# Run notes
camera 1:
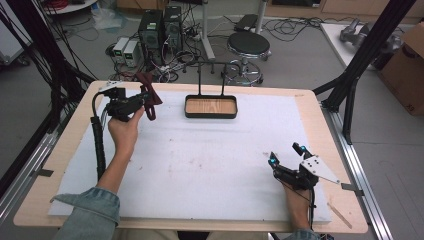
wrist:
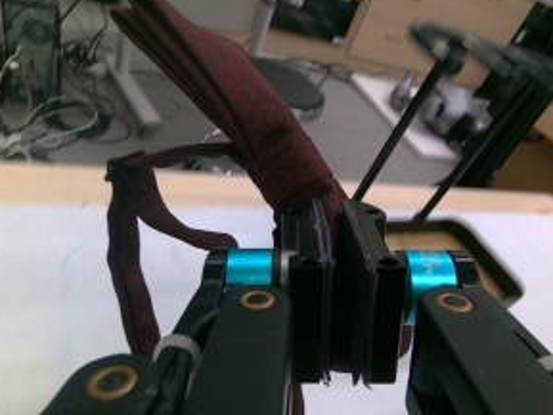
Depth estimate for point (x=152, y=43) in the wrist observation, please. 10.9 cm
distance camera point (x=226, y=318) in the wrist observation 6.6 cm
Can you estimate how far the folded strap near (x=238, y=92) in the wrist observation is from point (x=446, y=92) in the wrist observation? 246.5 cm
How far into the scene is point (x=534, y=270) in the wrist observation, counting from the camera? 44.0 cm
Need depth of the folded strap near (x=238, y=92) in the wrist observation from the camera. 10.7 cm
